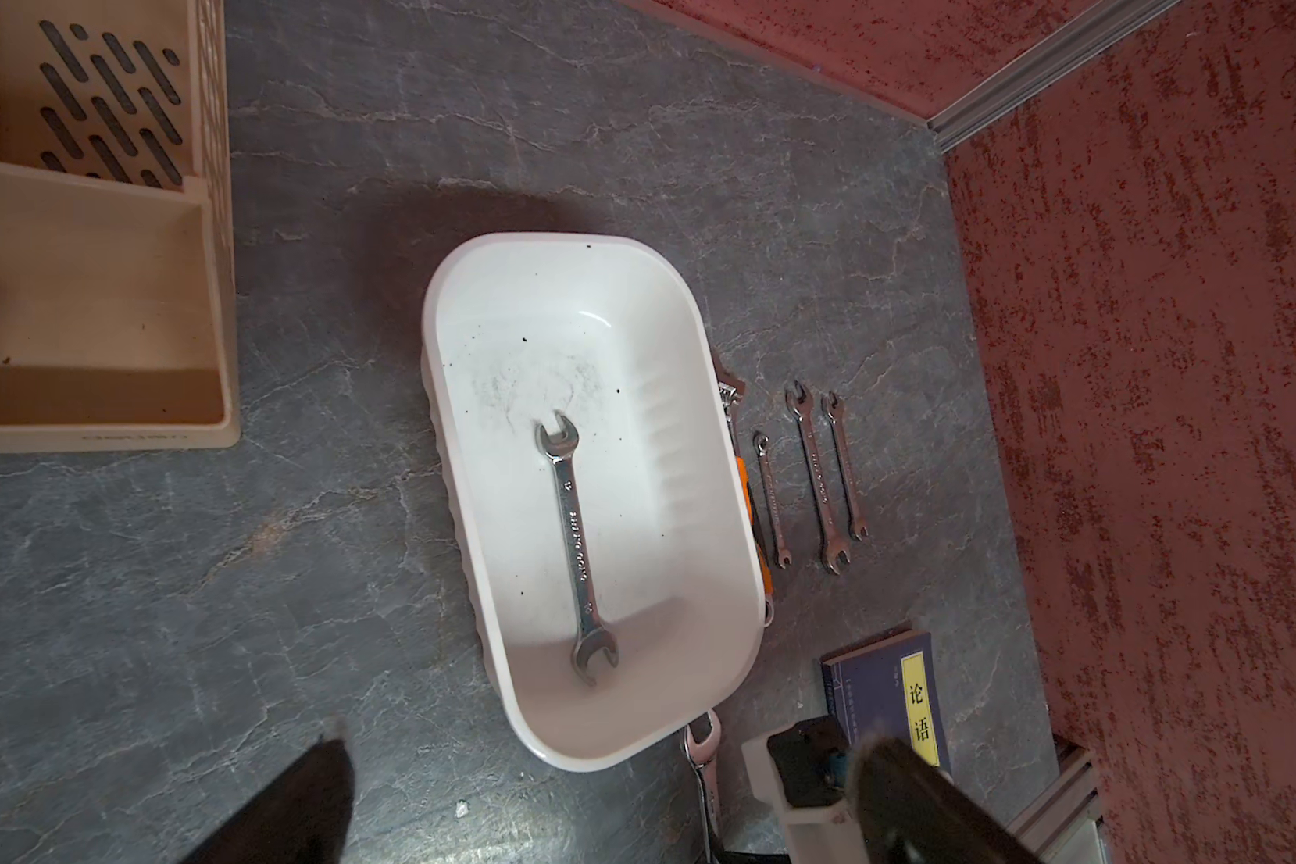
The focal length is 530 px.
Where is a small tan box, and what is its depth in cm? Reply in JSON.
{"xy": [50, 268], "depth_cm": 19.6}
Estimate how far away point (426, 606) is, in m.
0.279
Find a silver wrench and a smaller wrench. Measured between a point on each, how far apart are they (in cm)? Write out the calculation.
Silver wrench: at (800, 401), depth ≈ 44.8 cm
Smaller wrench: at (763, 444), depth ≈ 42.0 cm
Difference in the image plane ≈ 5.3 cm
Depth difference = 44.8 - 42.0 = 2.8 cm
Distance = sqrt(difference in the image plane^2 + depth difference^2) = sqrt(5.3^2 + 2.8^2) = 6.0 cm
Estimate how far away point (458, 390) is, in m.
0.302
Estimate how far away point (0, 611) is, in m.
0.202
